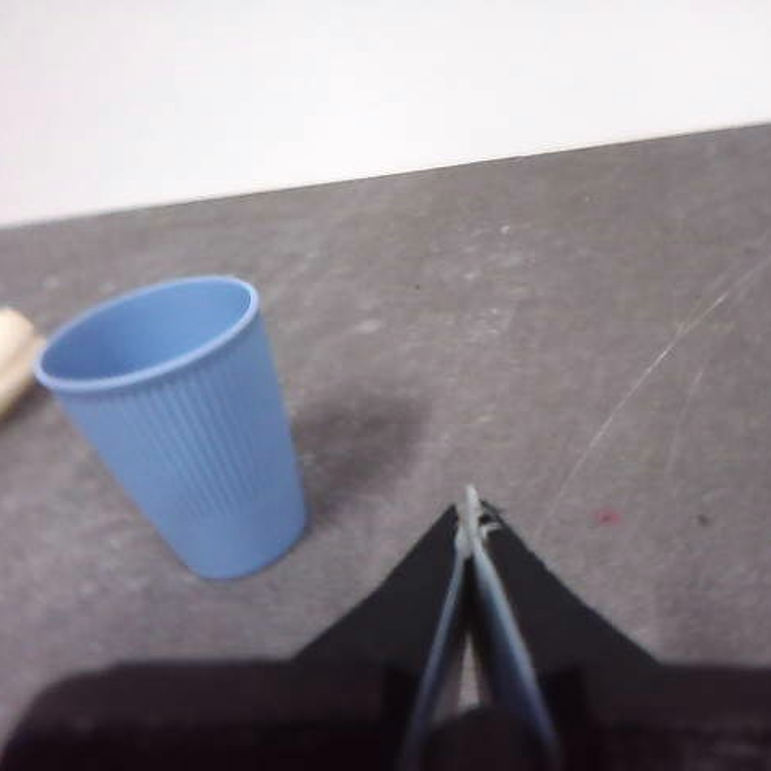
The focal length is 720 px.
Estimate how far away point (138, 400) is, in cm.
24.4
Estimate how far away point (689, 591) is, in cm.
25.7
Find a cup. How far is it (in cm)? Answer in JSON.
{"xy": [183, 421], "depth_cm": 25.4}
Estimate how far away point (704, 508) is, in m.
0.288
